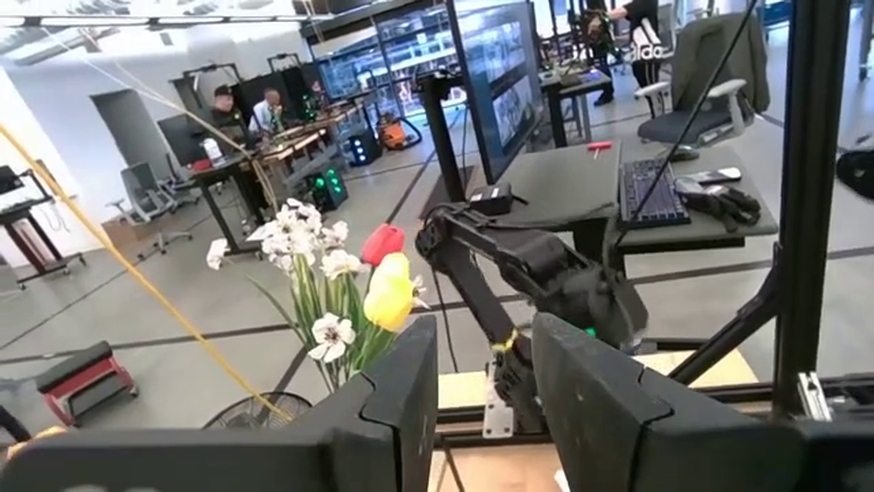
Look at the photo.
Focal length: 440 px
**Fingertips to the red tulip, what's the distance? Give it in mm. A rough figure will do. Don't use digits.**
three hundred twenty-six millimetres

